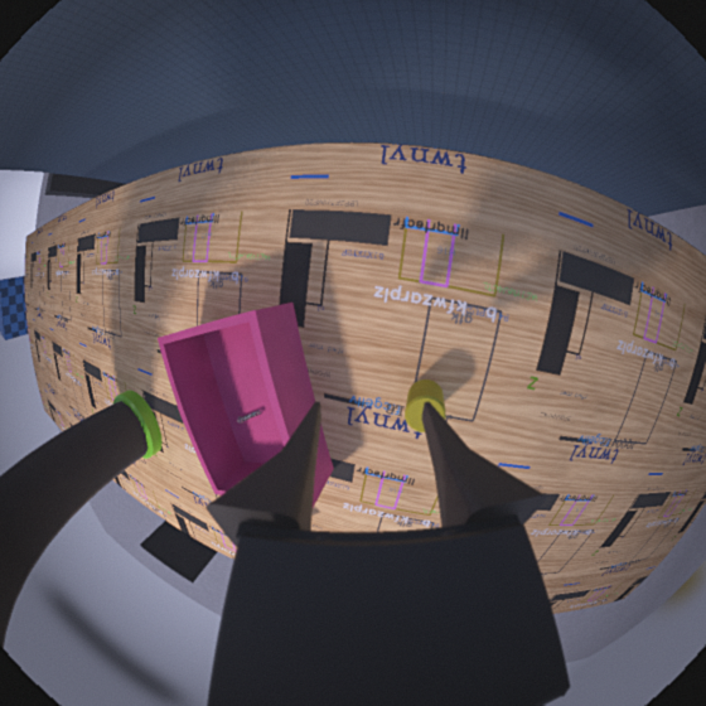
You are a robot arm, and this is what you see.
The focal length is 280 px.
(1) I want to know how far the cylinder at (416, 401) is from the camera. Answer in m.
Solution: 0.163 m
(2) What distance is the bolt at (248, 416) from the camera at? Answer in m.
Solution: 0.226 m
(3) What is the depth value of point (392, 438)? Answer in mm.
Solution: 208 mm
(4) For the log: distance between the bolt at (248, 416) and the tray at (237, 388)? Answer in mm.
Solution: 25 mm
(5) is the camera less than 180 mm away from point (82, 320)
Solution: no
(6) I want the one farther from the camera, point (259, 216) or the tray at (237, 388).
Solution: the tray at (237, 388)
